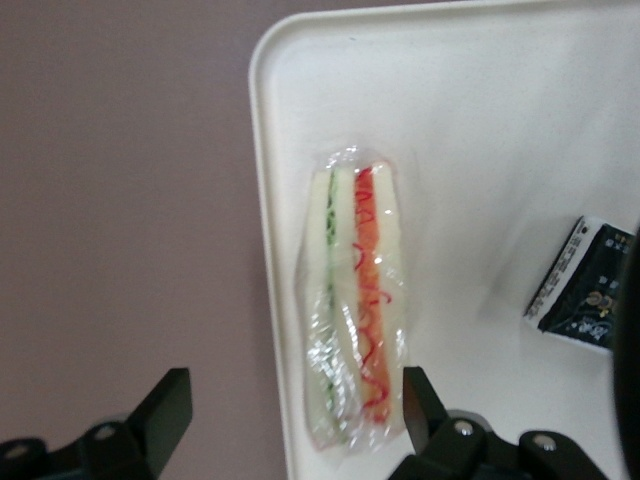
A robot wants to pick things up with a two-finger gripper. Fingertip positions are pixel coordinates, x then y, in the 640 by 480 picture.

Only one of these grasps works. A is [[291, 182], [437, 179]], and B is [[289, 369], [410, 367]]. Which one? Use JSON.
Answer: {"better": "B", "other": "slips"}

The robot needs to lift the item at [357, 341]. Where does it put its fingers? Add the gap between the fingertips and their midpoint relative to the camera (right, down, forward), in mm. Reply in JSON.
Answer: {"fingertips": [[287, 308], [421, 305]], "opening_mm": 84, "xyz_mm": [18, 42, 242]}

